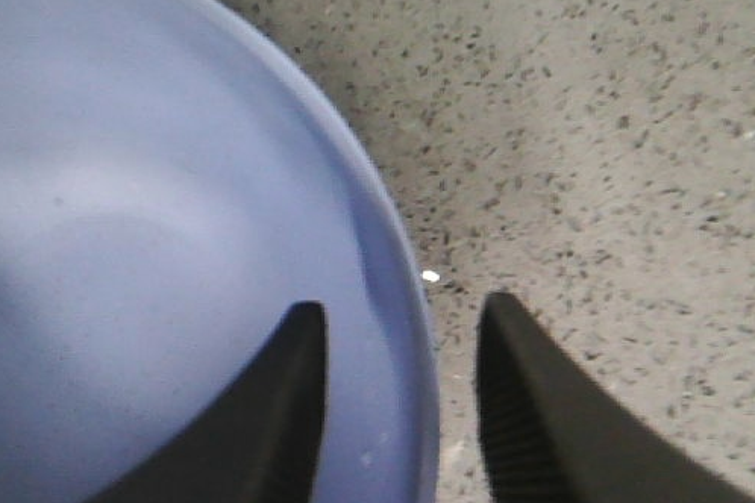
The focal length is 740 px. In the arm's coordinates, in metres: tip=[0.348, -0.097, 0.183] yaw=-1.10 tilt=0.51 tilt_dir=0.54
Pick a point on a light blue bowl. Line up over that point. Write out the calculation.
Light blue bowl: at (138, 182)
Where the gripper would land: (416, 341)
Gap right in the picture ≈ -0.065 m
Gap up in the picture ≈ 0.034 m
Picture right, in the arm's axes = (cos(yaw), sin(yaw)) = (cos(-1.10), sin(-1.10)) = (0.454, -0.891)
Picture up, in the arm's axes = (-sin(yaw), cos(yaw)) = (0.891, 0.454)
Move = gap right * picture right + gap up * picture up = -0.065 * (0.454, -0.891) + 0.034 * (0.891, 0.454) = (0.001, 0.073) m
Target = tip + move = (0.348, -0.097) + (0.001, 0.073) = (0.349, -0.024) m
Distance to move = sqrt(0.001^2 + 0.073^2) = 0.073 m
Lined up already (within 0.02 m)? 0.073 >= 0.02, so no
